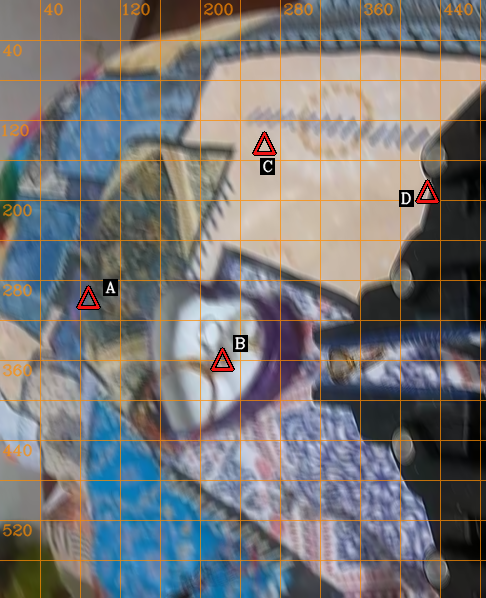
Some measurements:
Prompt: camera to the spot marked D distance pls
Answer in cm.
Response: 18.4

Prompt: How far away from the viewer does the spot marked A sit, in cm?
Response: 35.0

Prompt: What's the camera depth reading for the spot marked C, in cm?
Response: 26.8

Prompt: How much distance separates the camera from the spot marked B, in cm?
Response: 23.3

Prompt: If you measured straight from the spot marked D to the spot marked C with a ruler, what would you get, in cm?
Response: 12.7

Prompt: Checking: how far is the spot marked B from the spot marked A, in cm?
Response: 18.1

